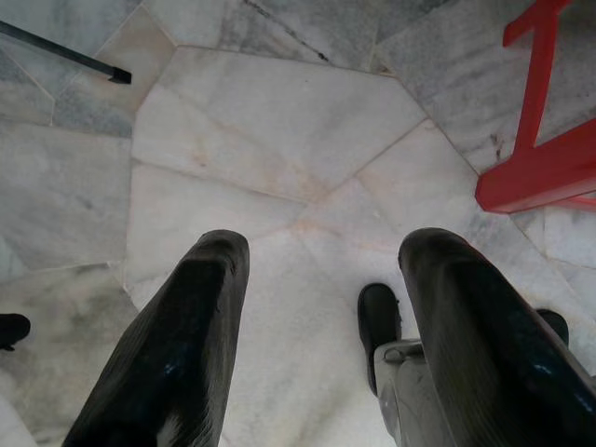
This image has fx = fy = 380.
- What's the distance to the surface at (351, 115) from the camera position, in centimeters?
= 68
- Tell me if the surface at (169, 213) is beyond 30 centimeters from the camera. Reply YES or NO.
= YES
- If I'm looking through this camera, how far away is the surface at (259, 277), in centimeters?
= 67
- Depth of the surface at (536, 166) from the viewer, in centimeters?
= 51
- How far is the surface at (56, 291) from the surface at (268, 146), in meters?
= 0.48
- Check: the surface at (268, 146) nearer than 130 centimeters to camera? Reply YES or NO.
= YES
